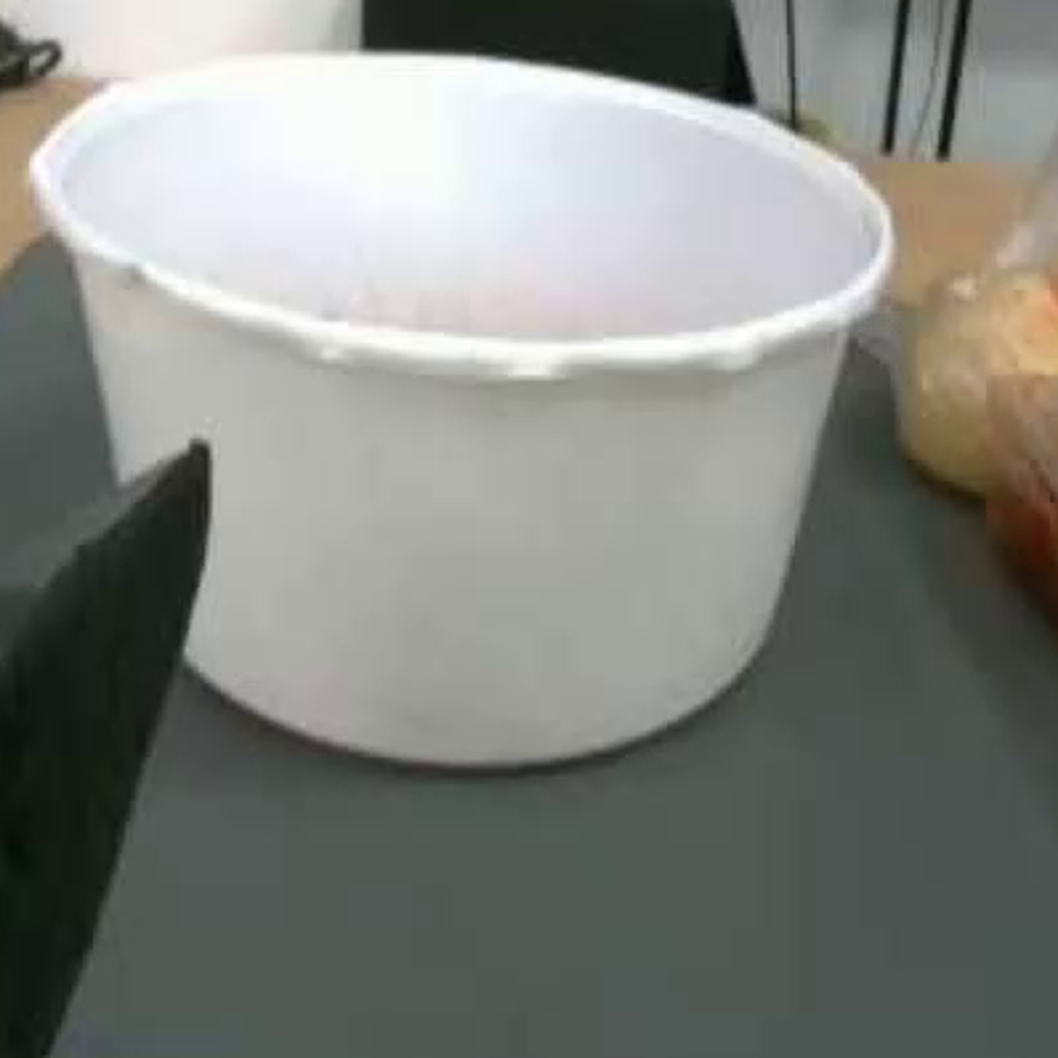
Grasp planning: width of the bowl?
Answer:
17.9 cm
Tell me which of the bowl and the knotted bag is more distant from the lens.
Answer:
the knotted bag
